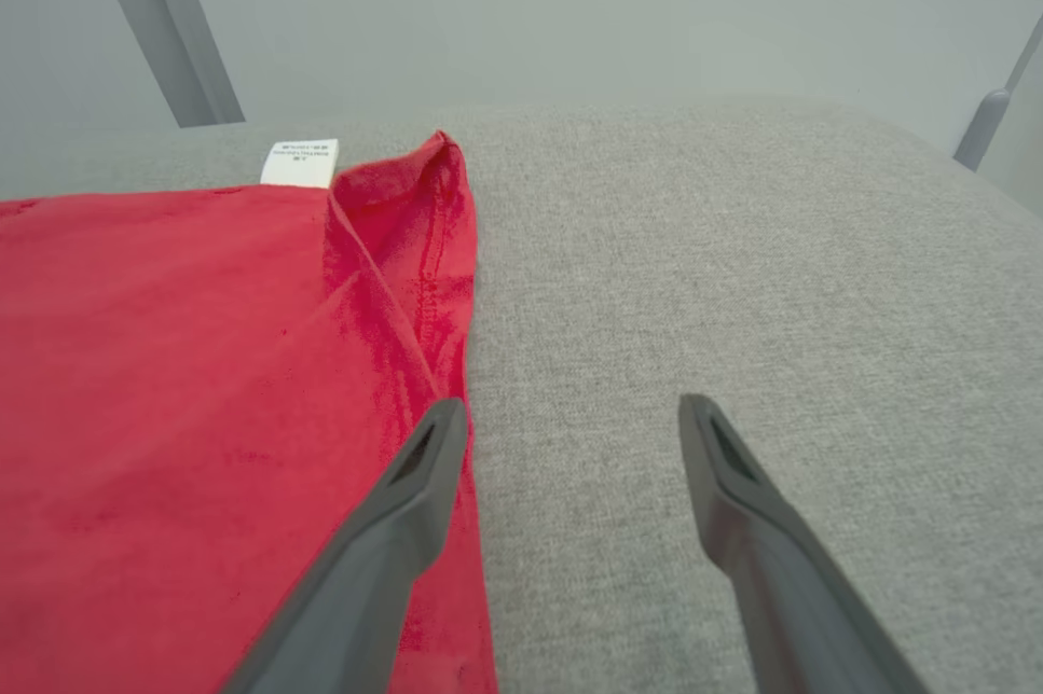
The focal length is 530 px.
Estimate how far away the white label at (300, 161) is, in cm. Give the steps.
True size ≈ 3.0 cm
Opposite edges: (265, 159), (335, 164)
Apparent size = sqrt((335 - 265)^2 + (164 - 159)^2) = 70 px
Depth = focal length * true size / apparent size = 530 * 3.0 / 70 = 22.7 cm
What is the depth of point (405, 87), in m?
0.573
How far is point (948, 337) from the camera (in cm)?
16.9
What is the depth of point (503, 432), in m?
0.139
